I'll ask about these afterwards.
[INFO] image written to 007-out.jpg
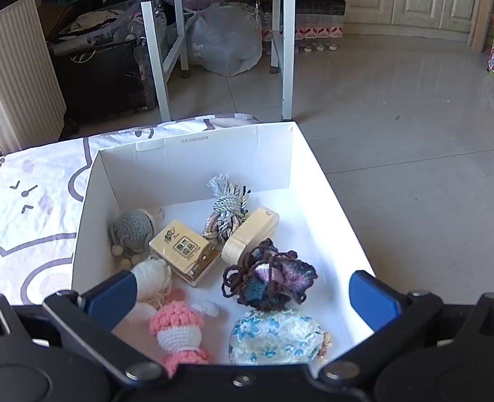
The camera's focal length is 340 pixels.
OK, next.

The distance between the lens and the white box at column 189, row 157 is 0.435 metres.
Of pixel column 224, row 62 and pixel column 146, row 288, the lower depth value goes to pixel column 146, row 288.
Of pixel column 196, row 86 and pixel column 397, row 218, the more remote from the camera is pixel column 196, row 86.
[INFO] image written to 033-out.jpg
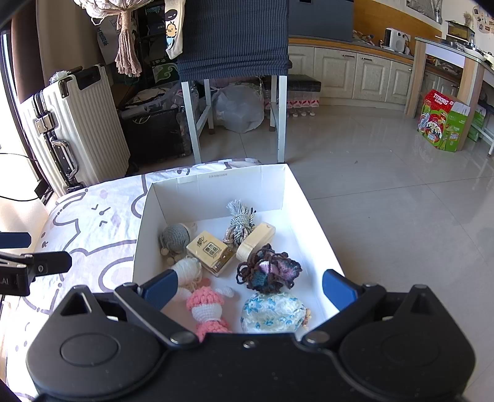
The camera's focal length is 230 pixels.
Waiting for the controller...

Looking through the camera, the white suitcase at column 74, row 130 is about 0.487 metres away.
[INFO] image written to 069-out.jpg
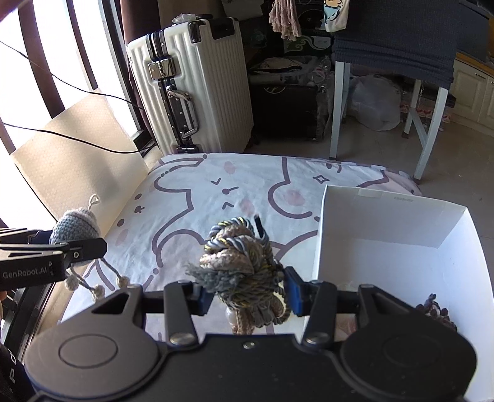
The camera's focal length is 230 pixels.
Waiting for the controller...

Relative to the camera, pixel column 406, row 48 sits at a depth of 0.401 metres.
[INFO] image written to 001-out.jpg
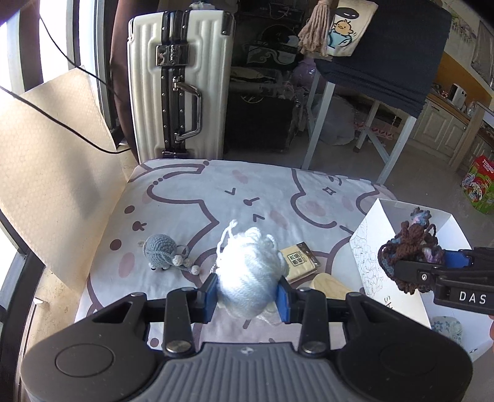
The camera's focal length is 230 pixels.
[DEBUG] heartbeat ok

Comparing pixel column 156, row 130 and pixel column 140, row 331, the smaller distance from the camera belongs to pixel column 140, row 331.
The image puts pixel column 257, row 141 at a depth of 0.884 metres.
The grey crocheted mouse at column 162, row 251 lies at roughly 0.314 metres from the camera.
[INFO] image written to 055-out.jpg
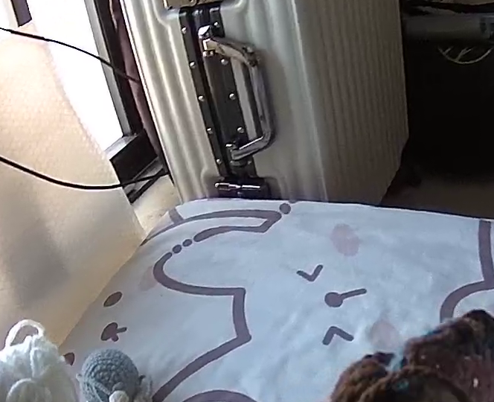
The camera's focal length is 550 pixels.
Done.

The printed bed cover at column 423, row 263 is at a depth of 0.474 metres.
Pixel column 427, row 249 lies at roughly 0.486 metres from the camera.
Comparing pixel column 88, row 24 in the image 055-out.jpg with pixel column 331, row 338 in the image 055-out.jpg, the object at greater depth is pixel column 88, row 24 in the image 055-out.jpg.
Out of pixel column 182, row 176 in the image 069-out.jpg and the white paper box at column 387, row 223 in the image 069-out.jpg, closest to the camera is the white paper box at column 387, row 223 in the image 069-out.jpg.
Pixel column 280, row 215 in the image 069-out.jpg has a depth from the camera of 0.438 metres.
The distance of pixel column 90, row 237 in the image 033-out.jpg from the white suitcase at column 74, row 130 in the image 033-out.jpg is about 0.327 metres.
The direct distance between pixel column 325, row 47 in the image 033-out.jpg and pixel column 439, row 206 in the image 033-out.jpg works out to 1.204 metres.
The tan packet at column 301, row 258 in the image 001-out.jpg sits 0.354 metres from the camera.
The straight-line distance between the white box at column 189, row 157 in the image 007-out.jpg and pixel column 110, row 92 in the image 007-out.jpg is 0.643 metres.
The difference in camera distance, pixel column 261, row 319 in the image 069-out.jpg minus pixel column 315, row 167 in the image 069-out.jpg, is -0.404 metres.
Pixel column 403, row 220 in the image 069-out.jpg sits 0.313 metres from the camera.
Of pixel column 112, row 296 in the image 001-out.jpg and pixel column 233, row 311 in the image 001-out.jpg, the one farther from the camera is pixel column 112, row 296 in the image 001-out.jpg.
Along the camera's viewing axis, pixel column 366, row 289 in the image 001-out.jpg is 0.347 metres out.
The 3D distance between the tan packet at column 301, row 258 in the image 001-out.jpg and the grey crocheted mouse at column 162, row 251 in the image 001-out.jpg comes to 0.211 metres.
